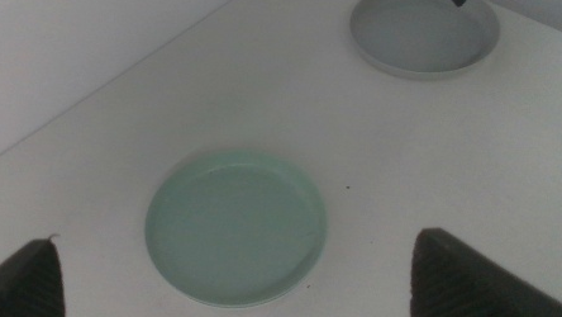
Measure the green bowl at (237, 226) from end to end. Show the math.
Actual span ≈ 18.6 cm
Opposite edges: (146, 228), (325, 228)
Span in pixels = 325 - 146 = 179 px
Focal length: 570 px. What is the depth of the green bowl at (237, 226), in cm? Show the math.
Distance = focal length · actual span / span in pixels = 570 · 18.6 / 179 = 59.2 cm
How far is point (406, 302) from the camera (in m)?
0.53
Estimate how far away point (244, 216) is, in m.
0.61
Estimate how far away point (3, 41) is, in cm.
63.5
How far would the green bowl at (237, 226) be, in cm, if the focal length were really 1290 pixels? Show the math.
Distance = focal length · actual span / span in pixels = 1290 · 18.6 / 179 = 134.0 cm
